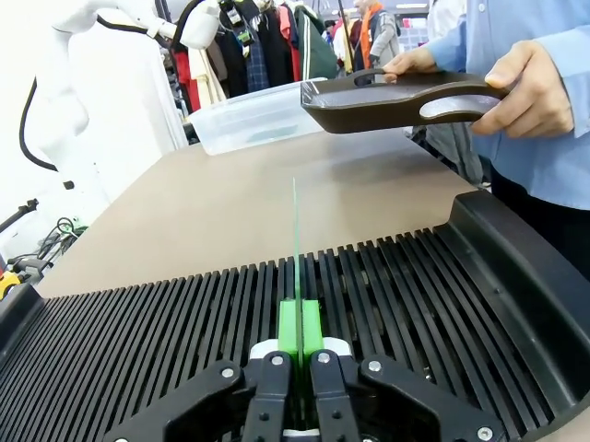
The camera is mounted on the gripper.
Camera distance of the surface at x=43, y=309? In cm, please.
27 centimeters
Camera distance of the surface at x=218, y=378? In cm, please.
10 centimeters
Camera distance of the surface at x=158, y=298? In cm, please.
25 centimeters
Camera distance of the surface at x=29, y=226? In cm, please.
100 centimeters
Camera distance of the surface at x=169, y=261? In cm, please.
33 centimeters
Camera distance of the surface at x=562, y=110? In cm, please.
19 centimeters
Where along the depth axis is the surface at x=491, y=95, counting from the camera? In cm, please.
23 centimeters
